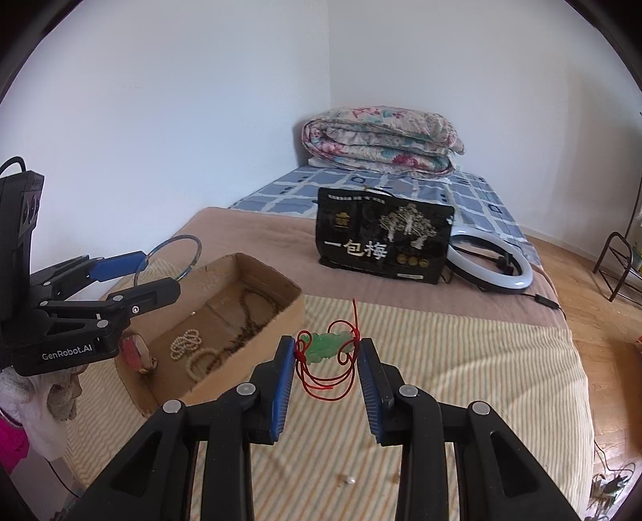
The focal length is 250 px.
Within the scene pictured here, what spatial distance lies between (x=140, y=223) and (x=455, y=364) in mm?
709

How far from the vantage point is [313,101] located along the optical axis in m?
1.179

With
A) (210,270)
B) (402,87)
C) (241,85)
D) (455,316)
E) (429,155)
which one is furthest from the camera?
(402,87)

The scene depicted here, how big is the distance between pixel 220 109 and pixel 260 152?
0.282 meters

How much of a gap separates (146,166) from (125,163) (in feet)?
0.212

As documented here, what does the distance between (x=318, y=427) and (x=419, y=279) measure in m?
0.306

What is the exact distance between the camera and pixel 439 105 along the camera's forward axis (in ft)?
3.770

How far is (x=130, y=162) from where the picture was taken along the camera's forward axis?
418mm

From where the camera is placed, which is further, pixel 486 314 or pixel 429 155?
pixel 429 155

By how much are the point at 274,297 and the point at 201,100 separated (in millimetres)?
628

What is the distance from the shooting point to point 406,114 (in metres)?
0.901

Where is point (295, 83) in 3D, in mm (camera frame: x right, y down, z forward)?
(-125, -859, 964)

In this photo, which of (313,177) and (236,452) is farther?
(313,177)

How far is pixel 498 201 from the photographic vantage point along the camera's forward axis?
0.895 metres

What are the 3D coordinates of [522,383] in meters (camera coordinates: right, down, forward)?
(0.285, 0.167, 0.227)

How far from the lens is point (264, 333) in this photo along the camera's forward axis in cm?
26.9

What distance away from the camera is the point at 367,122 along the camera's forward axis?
94.9cm

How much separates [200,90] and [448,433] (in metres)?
0.833

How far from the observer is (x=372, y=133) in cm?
99.9

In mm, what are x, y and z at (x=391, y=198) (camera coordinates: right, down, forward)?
(113, -101, 380)

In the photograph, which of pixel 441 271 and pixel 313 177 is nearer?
pixel 441 271

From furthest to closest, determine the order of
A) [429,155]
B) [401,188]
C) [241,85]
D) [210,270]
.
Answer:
[429,155], [401,188], [241,85], [210,270]

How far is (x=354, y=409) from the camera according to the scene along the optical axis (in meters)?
0.242
